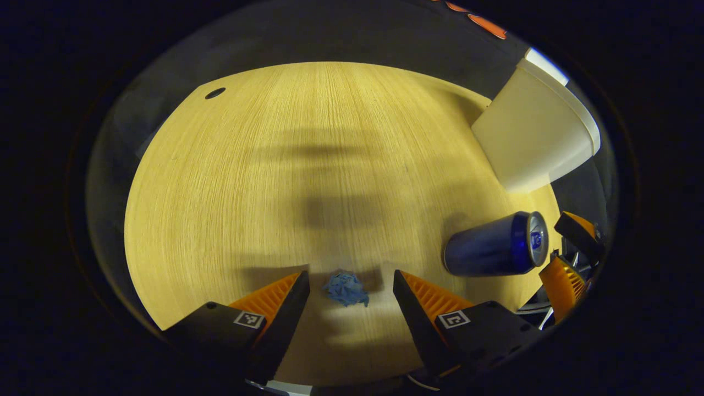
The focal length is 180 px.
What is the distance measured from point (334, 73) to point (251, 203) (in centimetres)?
33.4

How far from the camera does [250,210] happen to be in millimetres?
168

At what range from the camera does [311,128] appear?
0.218 meters

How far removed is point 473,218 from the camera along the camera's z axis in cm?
22.3

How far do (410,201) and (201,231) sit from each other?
0.260 meters

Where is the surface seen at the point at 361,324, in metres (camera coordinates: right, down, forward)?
(0.012, 0.157, 0.153)

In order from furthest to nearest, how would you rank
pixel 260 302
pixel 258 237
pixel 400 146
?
1. pixel 400 146
2. pixel 258 237
3. pixel 260 302

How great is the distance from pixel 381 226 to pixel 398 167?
9.1cm

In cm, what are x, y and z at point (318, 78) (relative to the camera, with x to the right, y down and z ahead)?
(-6.5, -27.8, 26.5)

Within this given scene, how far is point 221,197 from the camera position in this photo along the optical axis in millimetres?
167

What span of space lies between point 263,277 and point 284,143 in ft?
0.596

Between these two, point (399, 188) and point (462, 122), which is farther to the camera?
point (462, 122)

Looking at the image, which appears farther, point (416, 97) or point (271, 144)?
point (416, 97)

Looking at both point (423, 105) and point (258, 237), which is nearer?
point (258, 237)

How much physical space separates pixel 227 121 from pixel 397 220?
30.2cm

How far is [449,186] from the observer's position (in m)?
0.230

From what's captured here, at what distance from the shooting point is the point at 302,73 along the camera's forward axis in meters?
0.267

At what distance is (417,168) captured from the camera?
8.80 inches

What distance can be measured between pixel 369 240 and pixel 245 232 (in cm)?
13.6

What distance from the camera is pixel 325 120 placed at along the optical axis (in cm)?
22.8

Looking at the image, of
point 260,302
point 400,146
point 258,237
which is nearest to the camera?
point 260,302

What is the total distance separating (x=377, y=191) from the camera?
203 millimetres

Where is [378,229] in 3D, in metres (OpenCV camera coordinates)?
(0.030, 0.034, 0.189)
